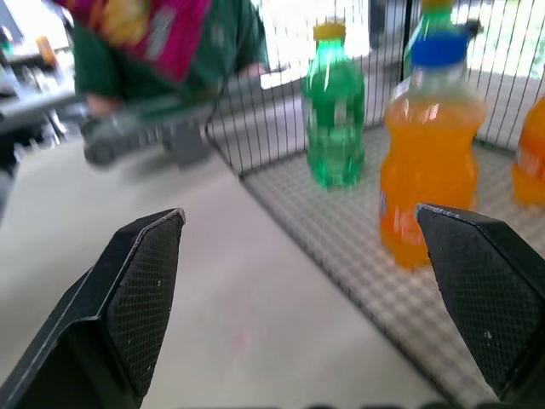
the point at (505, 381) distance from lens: 6.6 cm
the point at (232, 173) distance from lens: 44.5 cm
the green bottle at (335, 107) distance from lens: 33.8 cm
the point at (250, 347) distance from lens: 23.3 cm
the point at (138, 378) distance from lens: 6.7 cm
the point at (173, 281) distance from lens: 9.0 cm
